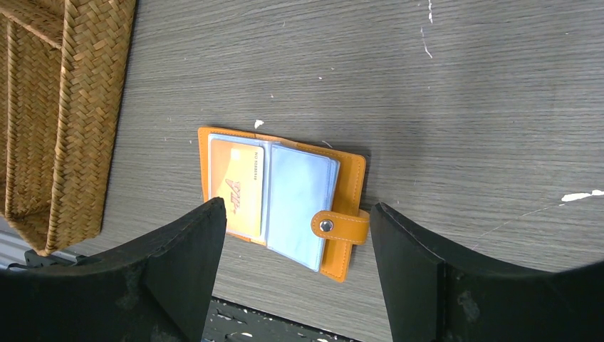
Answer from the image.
Tell me whether the woven tray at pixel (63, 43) is left or right of the end effector.
left
How far is the orange card holder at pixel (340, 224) from the end effector fingertips in millimeters? Leave out the unit.
78
from the fingertips, is the gold card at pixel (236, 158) under 90 millimeters away
No.
How far in front of the tool tip does the woven tray sit along the tool axis, ignoring sideways offset in millimeters? Leave out the unit.
162
